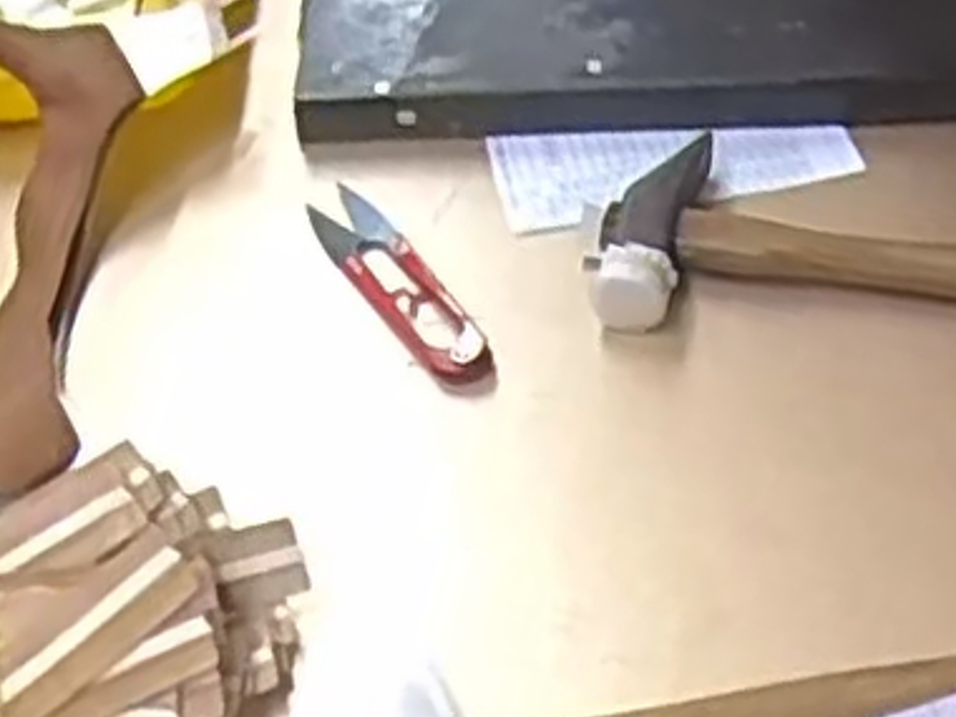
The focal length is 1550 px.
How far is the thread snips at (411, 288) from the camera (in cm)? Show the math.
Edge pixels: (314, 205), (470, 390)
Actual size ~ 9.0 cm
Apparent size = sqrt((470 - 314)**2 + (390 - 205)**2) = 242 px
Distance from the camera = focal length * actual size / apparent size = 1550 * 9.0 / 242 = 57.6 cm
